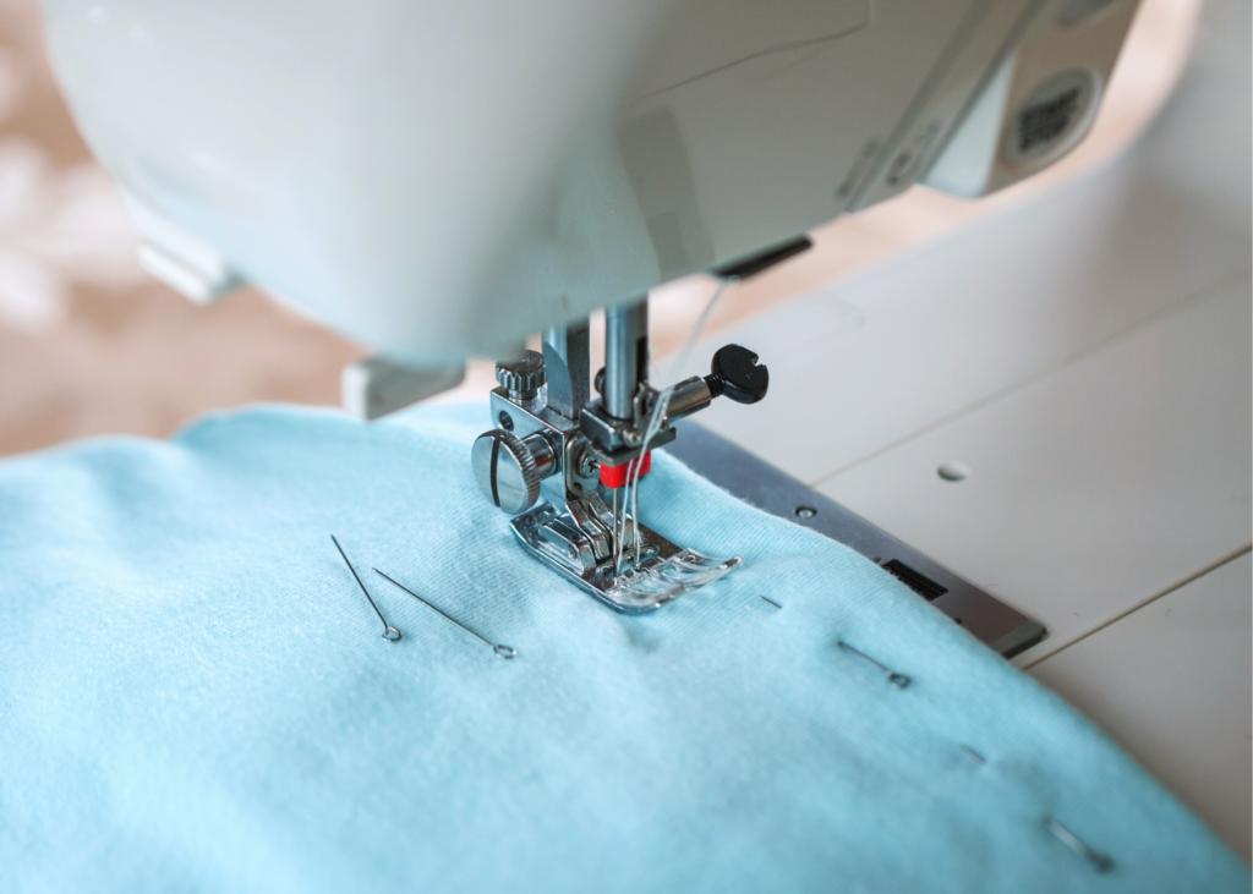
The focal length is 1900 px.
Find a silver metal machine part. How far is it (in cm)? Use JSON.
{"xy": [858, 537], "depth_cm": 28.6}
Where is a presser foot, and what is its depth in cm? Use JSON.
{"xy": [601, 559], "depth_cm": 26.4}
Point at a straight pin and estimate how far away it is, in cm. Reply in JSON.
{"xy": [449, 618], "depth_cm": 25.7}
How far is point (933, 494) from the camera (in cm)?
30.3
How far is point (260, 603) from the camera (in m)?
0.262
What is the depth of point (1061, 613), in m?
0.277
